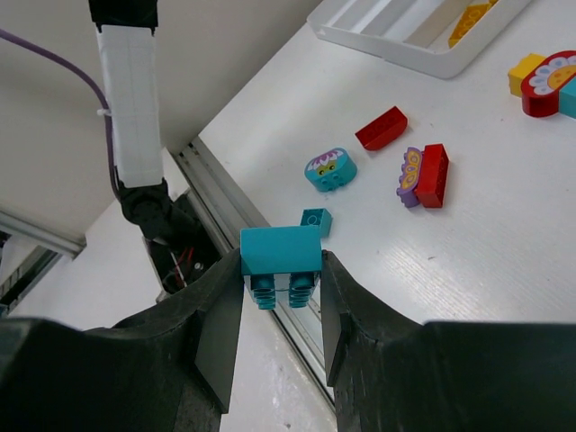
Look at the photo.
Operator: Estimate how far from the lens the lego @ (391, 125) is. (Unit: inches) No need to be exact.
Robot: about 18 in
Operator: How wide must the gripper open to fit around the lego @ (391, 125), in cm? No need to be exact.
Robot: about 4 cm
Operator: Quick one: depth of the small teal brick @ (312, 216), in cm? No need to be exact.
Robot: about 44 cm
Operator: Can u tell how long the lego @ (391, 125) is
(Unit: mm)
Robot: about 62 mm
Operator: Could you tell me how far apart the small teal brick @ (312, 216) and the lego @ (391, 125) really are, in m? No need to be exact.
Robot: about 0.15 m
